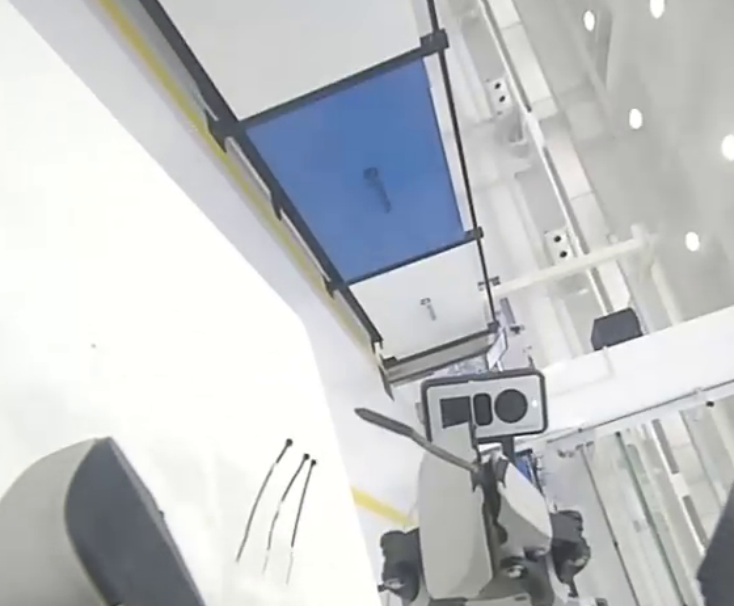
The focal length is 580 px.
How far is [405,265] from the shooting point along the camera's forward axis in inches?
103.64

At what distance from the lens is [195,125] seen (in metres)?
1.947

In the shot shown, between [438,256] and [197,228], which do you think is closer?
[197,228]

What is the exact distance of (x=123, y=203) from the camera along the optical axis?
433 mm

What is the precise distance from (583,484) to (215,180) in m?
3.450

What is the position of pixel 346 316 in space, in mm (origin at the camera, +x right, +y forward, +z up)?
(-69, 2816, -100)

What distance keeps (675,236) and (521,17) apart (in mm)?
2068

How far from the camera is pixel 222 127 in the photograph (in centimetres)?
206.5

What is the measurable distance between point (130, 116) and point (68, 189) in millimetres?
1333

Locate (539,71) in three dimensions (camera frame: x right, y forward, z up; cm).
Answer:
(138.7, 479.2, 170.7)

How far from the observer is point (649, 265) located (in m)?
4.313

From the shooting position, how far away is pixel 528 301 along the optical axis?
4.299 m

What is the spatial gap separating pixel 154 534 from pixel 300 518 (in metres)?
0.441

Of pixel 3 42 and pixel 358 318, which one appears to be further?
pixel 358 318

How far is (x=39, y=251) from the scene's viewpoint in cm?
32.9

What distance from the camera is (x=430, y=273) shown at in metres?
2.709

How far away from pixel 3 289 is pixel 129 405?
9.1cm

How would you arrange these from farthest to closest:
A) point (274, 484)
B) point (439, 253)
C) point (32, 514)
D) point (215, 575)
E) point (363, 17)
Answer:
point (439, 253) > point (363, 17) > point (274, 484) > point (215, 575) > point (32, 514)

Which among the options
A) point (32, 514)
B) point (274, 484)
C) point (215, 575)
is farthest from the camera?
point (274, 484)

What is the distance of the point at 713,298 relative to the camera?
3.976m

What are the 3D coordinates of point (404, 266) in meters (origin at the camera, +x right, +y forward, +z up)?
(0.193, 2.642, 0.126)

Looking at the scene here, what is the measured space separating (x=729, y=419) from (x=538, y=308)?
66.63 inches

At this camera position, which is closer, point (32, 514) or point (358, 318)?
point (32, 514)
